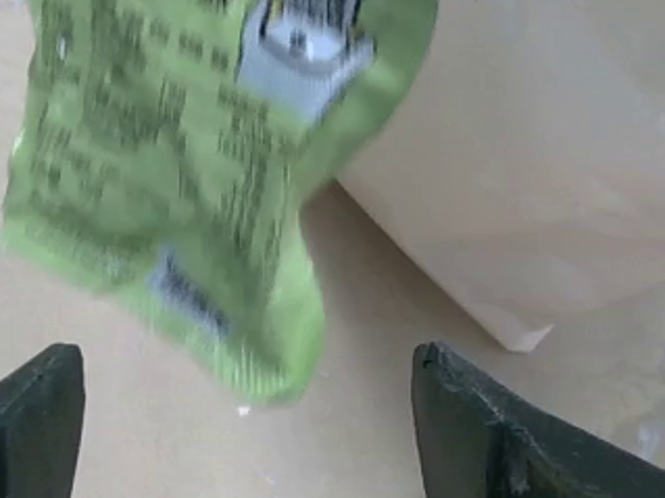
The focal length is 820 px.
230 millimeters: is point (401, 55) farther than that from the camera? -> nope
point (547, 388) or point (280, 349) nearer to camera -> point (280, 349)
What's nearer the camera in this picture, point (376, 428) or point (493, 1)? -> point (493, 1)
